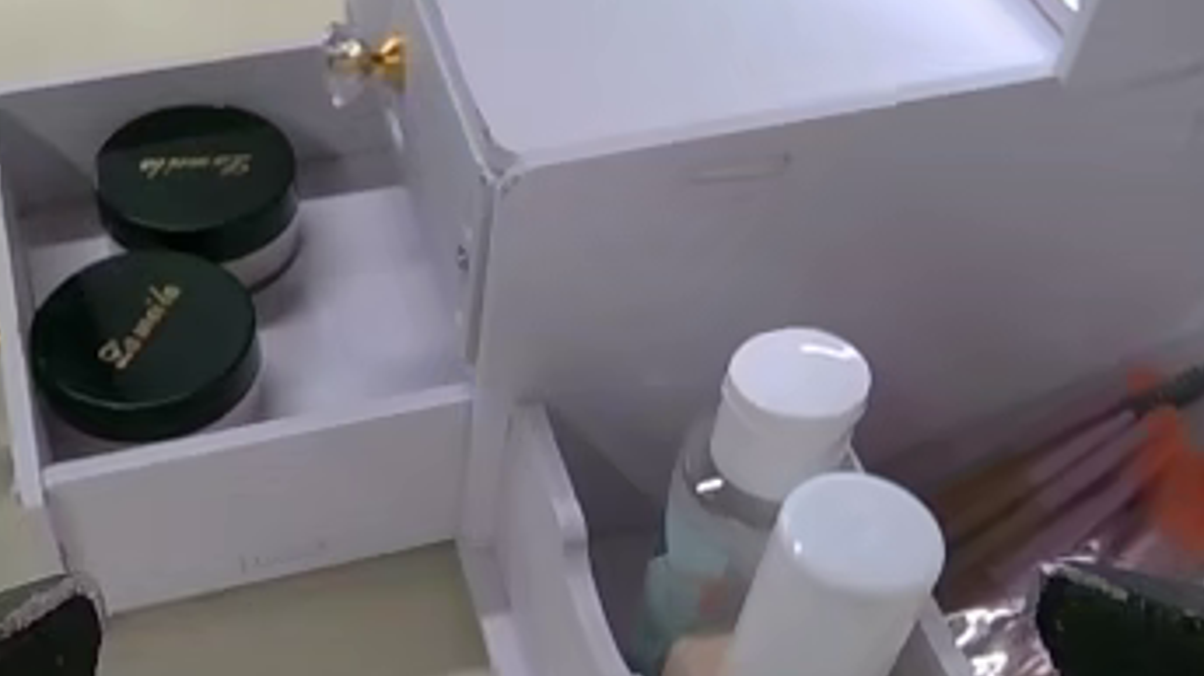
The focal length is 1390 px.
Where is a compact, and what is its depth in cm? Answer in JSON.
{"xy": [194, 176], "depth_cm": 35.5}
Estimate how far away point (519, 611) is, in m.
0.300
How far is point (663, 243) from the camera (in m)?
0.262
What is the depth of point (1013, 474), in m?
0.321
